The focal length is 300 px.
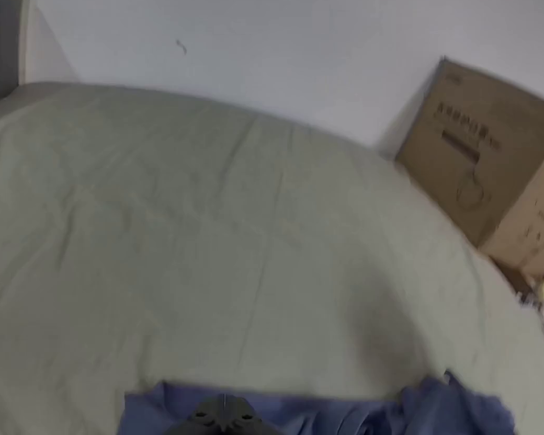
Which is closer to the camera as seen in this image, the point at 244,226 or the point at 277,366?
the point at 277,366

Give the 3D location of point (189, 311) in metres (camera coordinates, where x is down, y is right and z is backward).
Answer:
(0.089, -0.078, -0.266)

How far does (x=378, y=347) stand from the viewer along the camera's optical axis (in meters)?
0.311

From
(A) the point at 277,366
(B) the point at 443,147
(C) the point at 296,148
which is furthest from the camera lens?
(B) the point at 443,147

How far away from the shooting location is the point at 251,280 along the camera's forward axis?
0.329m

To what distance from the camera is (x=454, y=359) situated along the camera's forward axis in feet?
1.111

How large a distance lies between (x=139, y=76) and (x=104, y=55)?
15.4 cm

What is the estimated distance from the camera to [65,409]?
0.485 ft

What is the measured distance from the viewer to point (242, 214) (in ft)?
1.424

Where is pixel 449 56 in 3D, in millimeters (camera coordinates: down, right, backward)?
(-671, 723, -981)

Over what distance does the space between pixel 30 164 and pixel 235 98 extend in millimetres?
764

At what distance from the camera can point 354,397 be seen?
24.7 centimetres

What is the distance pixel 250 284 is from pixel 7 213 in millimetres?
324

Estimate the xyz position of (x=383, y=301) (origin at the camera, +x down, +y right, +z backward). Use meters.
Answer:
(0.110, 0.156, -0.383)

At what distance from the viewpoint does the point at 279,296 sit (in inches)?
12.76

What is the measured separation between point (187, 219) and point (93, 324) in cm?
19.4

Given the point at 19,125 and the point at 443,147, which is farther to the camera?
the point at 443,147

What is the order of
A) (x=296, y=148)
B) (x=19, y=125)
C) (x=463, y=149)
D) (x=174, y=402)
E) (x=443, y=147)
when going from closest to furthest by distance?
(x=174, y=402)
(x=19, y=125)
(x=296, y=148)
(x=463, y=149)
(x=443, y=147)

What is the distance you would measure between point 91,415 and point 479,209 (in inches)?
38.51

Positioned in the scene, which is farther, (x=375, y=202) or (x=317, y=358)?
(x=375, y=202)

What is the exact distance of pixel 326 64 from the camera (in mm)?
985

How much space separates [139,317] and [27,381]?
0.385 feet

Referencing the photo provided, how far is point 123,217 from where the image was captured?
13.52 inches
